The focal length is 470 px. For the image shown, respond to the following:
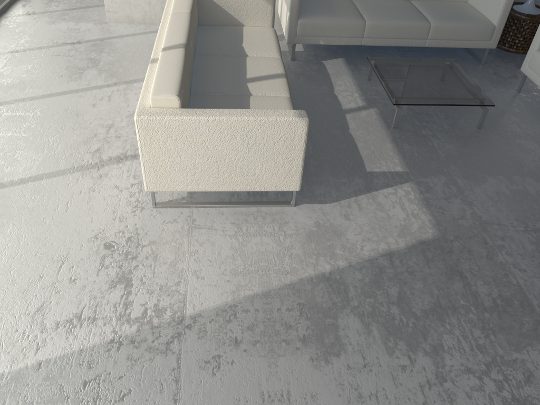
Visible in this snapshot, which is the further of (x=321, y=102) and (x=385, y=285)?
(x=321, y=102)

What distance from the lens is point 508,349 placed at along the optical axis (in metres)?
1.97

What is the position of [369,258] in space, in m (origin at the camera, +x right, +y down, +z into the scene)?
(0.49, 0.28, 2.33)

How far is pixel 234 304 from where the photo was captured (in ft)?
6.79

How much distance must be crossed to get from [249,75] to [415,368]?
77.3 inches

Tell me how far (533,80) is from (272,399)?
3263 millimetres

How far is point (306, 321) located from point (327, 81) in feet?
7.77

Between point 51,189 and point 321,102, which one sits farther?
point 321,102

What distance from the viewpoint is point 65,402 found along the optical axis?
1694mm

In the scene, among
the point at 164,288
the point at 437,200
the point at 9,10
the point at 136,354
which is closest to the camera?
the point at 136,354

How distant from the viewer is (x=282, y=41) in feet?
14.5

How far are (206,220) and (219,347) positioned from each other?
0.77m

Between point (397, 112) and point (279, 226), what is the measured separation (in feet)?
4.42

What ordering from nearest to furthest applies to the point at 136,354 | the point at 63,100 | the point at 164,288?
the point at 136,354
the point at 164,288
the point at 63,100

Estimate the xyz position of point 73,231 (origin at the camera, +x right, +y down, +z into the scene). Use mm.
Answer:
(-992, 145, 2356)

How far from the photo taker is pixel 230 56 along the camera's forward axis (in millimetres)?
3184

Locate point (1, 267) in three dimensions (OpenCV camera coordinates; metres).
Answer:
(-1.24, 0.30, 2.16)

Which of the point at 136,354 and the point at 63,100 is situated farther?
the point at 63,100

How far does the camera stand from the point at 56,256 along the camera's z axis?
2.22 metres

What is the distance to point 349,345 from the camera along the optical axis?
194 centimetres

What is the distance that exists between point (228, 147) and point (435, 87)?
1.91m

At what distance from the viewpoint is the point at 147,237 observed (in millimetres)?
2352

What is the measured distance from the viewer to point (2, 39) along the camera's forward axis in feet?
13.5
